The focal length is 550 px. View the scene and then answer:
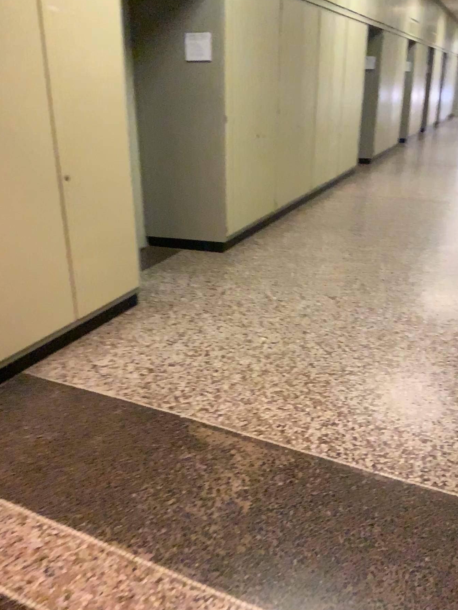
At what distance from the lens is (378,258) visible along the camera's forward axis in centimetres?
470

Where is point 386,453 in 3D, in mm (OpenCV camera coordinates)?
(642, 607, 2263)

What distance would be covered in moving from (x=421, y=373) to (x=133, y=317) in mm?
1782

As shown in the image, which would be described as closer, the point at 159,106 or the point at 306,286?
the point at 306,286

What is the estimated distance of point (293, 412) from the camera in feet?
8.40

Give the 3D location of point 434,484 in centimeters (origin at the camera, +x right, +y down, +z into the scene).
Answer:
(78, 68, 209)

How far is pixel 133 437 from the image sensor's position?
2366mm

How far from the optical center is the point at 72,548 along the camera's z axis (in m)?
1.82

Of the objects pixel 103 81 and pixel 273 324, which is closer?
pixel 103 81

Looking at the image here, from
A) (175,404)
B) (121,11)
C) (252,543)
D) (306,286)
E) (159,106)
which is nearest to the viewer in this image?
(252,543)

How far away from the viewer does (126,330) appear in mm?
3378

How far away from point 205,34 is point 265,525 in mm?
3788

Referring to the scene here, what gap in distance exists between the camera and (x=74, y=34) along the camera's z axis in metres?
2.80

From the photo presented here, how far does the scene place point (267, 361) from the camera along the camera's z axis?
3.02m

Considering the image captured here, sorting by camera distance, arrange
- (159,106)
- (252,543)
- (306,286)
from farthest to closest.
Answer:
(159,106) → (306,286) → (252,543)

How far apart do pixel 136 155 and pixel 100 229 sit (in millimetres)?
1567

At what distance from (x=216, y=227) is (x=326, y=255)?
3.28 ft

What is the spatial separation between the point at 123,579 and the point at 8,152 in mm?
1883

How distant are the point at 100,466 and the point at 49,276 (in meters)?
1.17

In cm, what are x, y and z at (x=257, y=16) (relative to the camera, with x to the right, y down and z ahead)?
(23, -238, 446)

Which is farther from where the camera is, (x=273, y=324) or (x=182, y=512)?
(x=273, y=324)

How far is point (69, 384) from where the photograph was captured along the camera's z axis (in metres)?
2.78

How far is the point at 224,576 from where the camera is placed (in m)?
1.71
